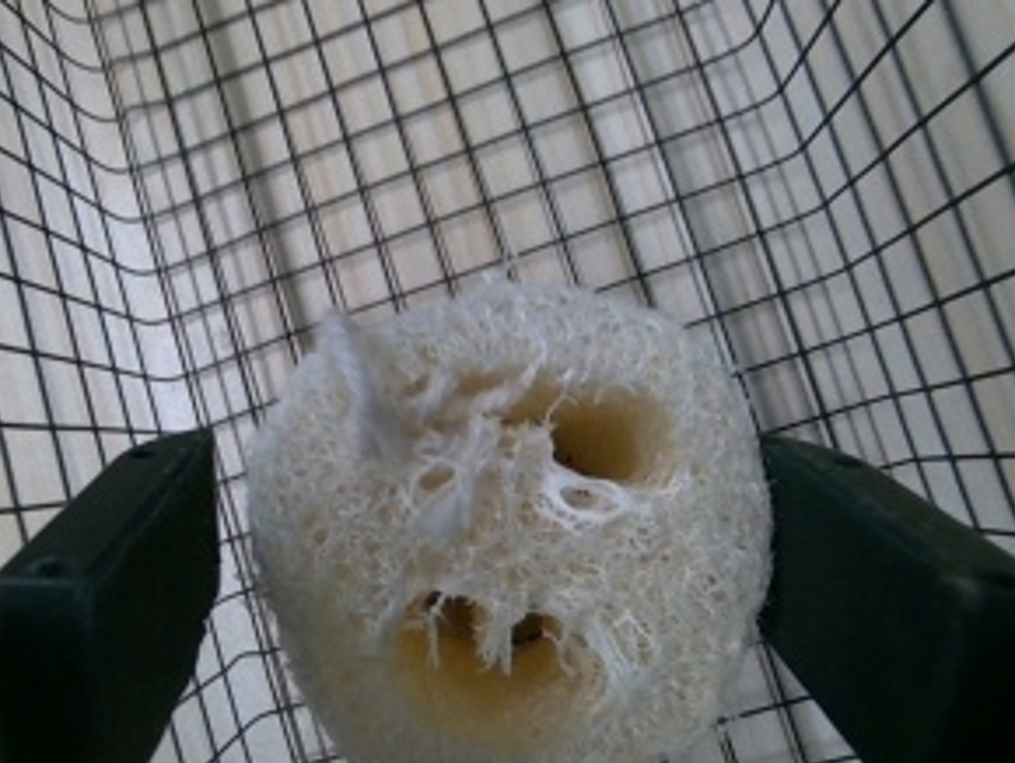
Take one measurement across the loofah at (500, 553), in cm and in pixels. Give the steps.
Physical size ≈ 5.6 cm
Edge pixels: (269, 599), (763, 501)
Size in the image = √((763 - 269)² + (599 - 501)²) = 504 px
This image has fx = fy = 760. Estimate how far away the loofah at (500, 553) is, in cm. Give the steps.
Depth = focal length · physical size / size in the image = 760 · 5.6 / 504 = 8.4 cm
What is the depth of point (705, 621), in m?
0.09
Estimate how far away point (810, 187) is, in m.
0.16
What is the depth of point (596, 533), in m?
0.08
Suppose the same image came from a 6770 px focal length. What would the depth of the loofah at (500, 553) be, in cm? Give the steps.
Depth = focal length · physical size / size in the image = 6770 · 5.6 / 504 = 75.2 cm
